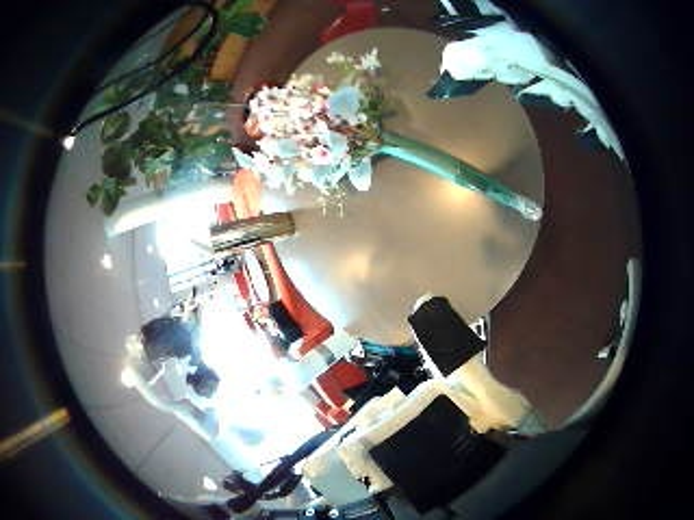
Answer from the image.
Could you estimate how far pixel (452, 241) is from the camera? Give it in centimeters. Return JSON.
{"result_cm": 24.2}
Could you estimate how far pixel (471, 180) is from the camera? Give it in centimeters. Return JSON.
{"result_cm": 17.5}
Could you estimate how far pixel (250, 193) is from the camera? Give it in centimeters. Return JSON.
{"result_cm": 175.2}
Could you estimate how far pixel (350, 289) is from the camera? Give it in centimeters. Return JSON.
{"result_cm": 46.5}
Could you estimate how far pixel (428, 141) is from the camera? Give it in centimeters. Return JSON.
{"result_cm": 21.2}
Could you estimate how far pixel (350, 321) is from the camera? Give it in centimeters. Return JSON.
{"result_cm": 51.2}
